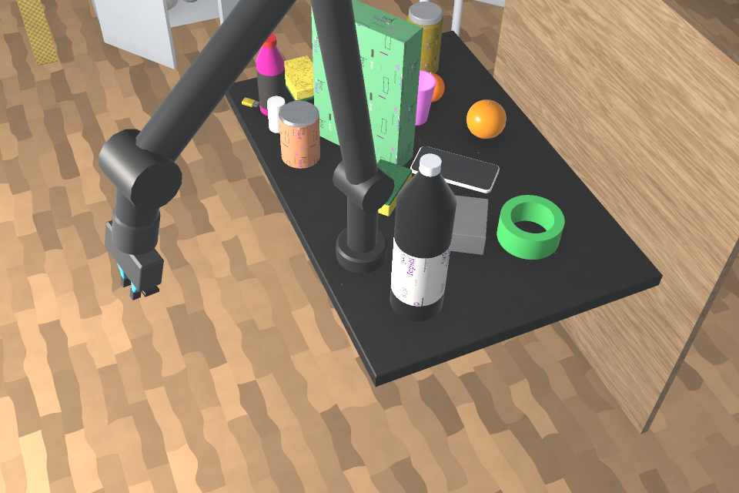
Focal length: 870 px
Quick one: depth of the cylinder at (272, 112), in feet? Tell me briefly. Approximately 5.5 ft.
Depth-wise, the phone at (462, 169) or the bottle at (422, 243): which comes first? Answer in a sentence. The bottle is closer.
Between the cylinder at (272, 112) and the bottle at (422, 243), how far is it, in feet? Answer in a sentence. I'd say 1.8 ft.
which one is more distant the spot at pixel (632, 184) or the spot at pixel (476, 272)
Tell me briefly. Looks like the spot at pixel (632, 184).
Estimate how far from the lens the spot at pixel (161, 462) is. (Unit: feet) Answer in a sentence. Its depth is about 6.3 ft.
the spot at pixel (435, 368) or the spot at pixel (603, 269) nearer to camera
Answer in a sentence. The spot at pixel (603, 269) is the nearer one.
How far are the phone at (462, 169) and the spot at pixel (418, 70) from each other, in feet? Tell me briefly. 0.7 ft
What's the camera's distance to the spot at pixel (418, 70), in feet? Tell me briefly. Roughly 5.0 ft.
